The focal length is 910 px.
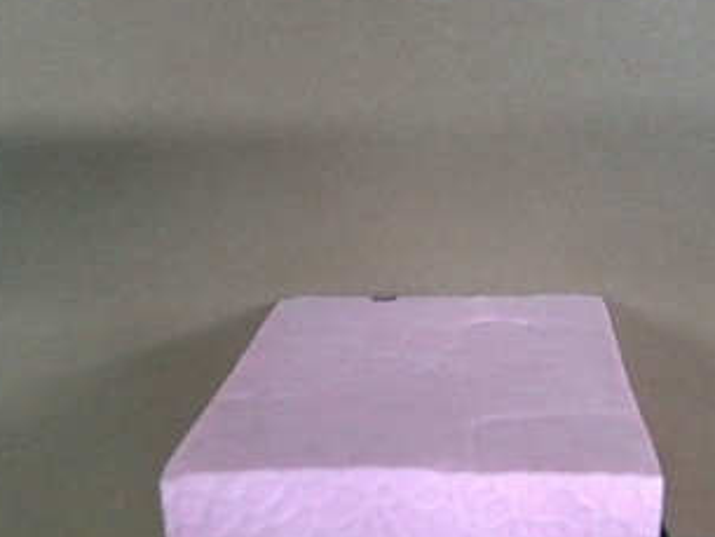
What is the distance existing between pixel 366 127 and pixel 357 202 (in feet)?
0.046

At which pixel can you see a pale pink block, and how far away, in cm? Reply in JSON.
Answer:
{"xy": [420, 463], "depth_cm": 10.9}

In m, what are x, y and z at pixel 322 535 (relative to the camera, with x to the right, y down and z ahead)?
(-0.004, 0.031, 0.111)

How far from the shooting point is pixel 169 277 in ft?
0.578

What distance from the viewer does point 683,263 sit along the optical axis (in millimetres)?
161

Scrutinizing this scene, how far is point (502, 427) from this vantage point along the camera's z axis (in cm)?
11.7

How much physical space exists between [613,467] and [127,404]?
0.351ft

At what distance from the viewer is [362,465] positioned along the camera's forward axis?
4.30 inches

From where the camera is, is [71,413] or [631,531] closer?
[631,531]

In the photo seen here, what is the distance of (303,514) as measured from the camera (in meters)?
0.111

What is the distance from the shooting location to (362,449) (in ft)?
0.371

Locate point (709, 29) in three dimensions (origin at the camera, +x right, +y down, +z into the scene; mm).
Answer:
(61, -42, 149)

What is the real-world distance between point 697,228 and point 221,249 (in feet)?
0.287

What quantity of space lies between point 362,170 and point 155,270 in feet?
0.141

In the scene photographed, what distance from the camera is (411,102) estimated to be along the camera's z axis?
0.160 metres

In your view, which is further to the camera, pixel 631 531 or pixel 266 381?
pixel 266 381

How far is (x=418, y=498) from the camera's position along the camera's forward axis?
0.355 feet

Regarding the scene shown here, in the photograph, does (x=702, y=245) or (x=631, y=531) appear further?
(x=702, y=245)
